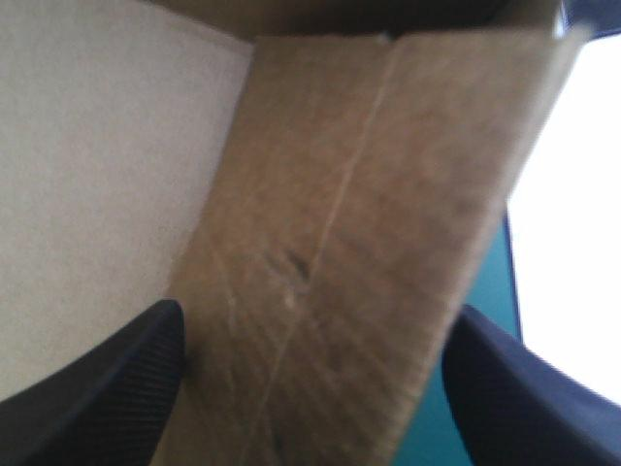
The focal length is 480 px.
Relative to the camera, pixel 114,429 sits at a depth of 8.3 centimeters.
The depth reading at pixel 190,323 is 15.4 centimeters.
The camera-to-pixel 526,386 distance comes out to 8.3 centimeters.
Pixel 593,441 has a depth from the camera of 6.6 centimeters.
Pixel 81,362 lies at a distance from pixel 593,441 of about 8.3 centimeters.
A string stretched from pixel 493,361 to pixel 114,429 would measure 7.1 centimeters.
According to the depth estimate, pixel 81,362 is 8.7 centimeters from the camera.
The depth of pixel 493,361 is 9.4 centimeters.
